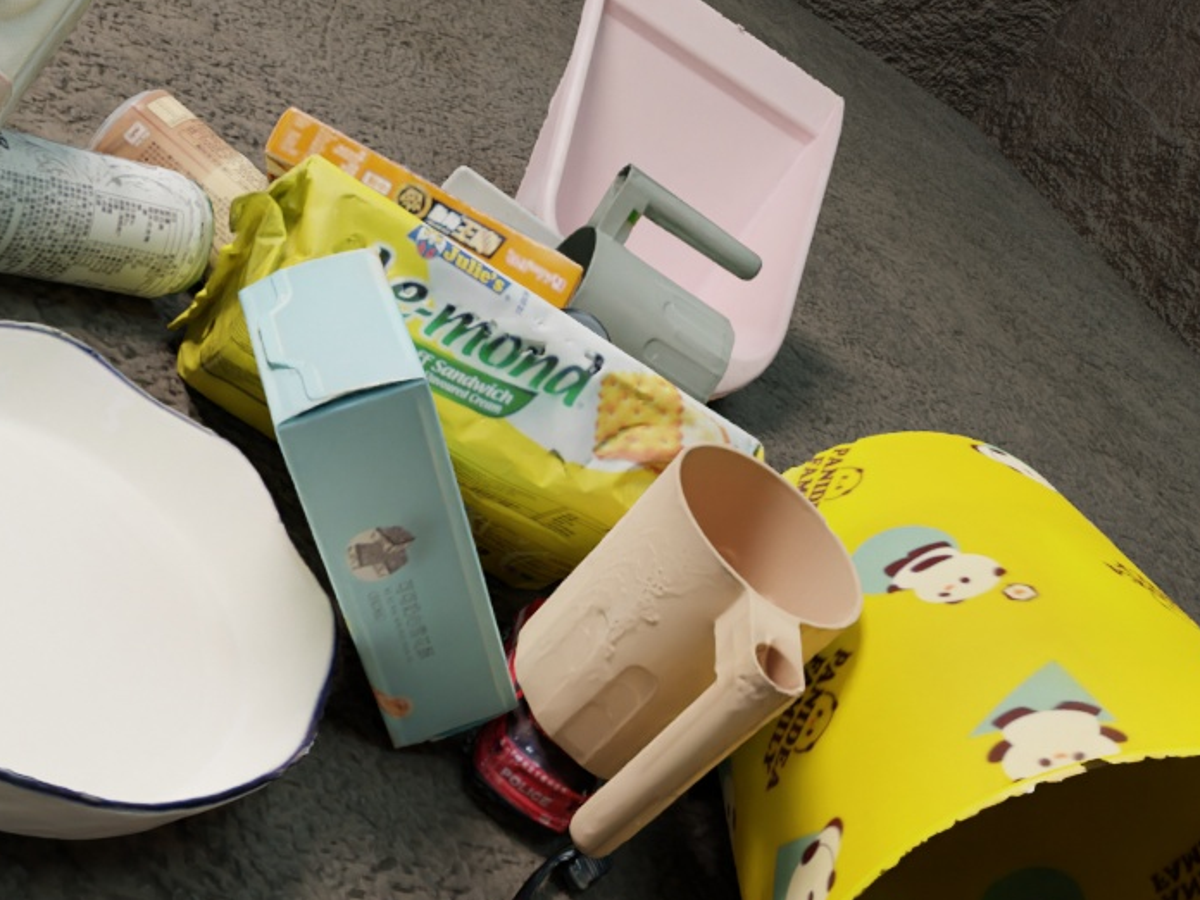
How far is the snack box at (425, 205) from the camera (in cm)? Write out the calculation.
Endpoints: (269, 135), (576, 289)
Actual size: about 16.1 cm
Size in the image = sqrt((576 - 269)^2 + (289 - 135)^2) = 343 px
Focal length: about 1580 px
Distance from the camera = focal length * actual size / size in the image = 1580 * 16.1 / 343 = 74.2 cm
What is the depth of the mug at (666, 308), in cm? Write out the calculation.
Endpoints: (560, 242), (729, 363)
Actual size: about 11.9 cm
Size in the image = sqrt((729 - 560)^2 + (363 - 242)^2) = 208 px
Distance from the camera = focal length * actual size / size in the image = 1580 * 11.9 / 208 = 90.4 cm
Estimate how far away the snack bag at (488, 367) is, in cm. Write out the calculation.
Endpoints: (299, 164), (762, 458)
Actual size: about 22.7 cm
Size in the image = sqrt((762 - 299)^2 + (458 - 164)^2) = 548 px
Distance from the camera = focal length * actual size / size in the image = 1580 * 22.7 / 548 = 65.4 cm
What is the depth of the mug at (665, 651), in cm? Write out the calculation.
Endpoints: (838, 538), (568, 835)
Actual size: about 14.2 cm
Size in the image = sqrt((838 - 568)^2 + (835 - 538)^2) = 401 px
Distance from the camera = focal length * actual size / size in the image = 1580 * 14.2 / 401 = 56.0 cm
